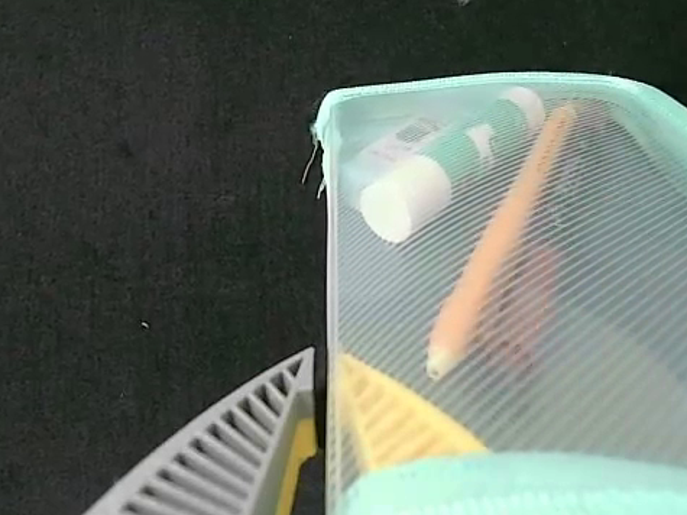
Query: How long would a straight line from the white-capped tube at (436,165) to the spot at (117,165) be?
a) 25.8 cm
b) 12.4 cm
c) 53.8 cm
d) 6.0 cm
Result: b
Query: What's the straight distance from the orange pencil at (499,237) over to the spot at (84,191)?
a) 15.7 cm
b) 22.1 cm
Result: a
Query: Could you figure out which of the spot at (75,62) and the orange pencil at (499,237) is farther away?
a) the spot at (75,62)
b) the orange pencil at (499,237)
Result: a
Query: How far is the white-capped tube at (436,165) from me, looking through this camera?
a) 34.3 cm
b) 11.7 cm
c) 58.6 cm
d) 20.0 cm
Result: d
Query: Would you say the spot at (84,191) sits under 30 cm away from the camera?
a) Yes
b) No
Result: a
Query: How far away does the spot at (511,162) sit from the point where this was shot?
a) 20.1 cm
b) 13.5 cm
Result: a
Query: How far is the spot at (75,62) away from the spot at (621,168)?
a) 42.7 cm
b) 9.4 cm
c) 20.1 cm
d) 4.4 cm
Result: c
